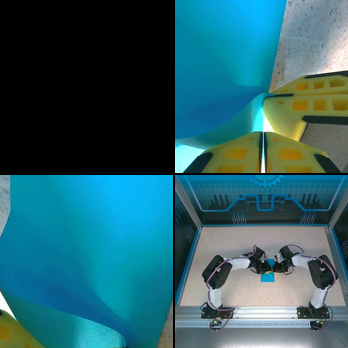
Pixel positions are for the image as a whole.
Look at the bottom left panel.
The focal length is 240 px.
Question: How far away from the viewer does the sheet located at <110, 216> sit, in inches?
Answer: 3.4 inches

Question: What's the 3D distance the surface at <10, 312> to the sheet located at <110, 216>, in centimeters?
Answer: 10.6 centimeters

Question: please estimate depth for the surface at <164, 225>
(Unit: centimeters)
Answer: 7.3 centimeters

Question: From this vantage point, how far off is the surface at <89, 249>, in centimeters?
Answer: 9.6 centimeters

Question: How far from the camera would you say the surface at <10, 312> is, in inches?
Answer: 6.3 inches

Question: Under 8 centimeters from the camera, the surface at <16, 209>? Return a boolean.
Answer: false

